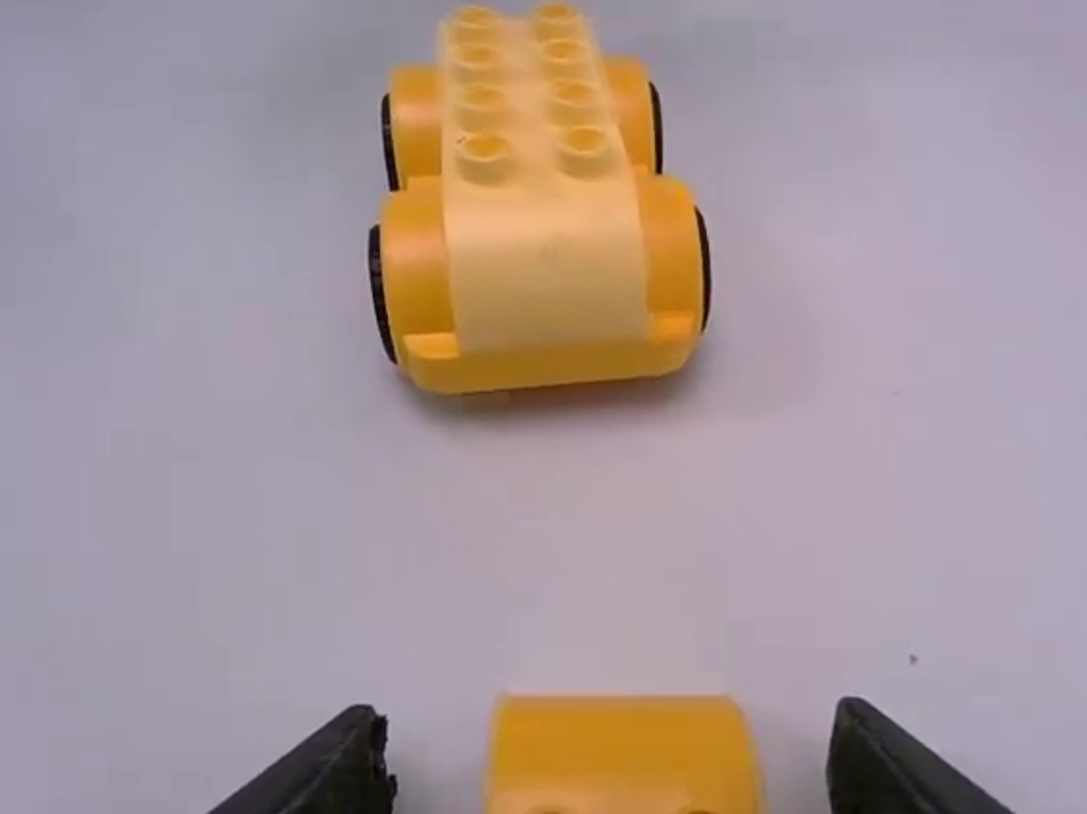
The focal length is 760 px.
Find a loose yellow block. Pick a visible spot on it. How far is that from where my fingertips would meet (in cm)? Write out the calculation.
Where the fingertips would meet: pixel (608, 745), depth ~ 9.5 cm
Loose yellow block: pixel (627, 766), depth ~ 8.5 cm
Forward = object depth - fingertip depth = 8.5 - 9.5 = -1.0 cm
Right of the fingertips ~ 0.2 cm
Down from the fingertips ~ -0.1 cm
Straight-line distance = sqrt(forward**2 + right**2 + down**2) = sqrt((-1.0)**2 + 0.2**2 + (-0.1)**2) = 1.0 cm
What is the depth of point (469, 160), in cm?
12.2
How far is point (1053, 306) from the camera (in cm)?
16.7
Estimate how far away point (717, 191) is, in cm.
19.1
